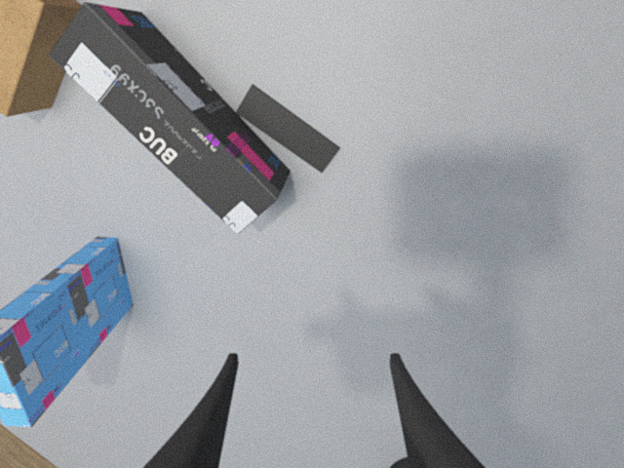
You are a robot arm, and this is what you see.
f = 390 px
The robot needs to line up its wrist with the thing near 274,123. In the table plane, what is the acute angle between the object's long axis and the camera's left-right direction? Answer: 35 deg.
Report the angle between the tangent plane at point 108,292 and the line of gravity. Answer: 0 deg.
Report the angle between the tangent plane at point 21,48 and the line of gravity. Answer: 88 deg.
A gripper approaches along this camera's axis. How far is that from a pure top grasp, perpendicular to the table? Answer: 26 deg.
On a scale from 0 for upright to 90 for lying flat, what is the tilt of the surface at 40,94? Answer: 0 deg.
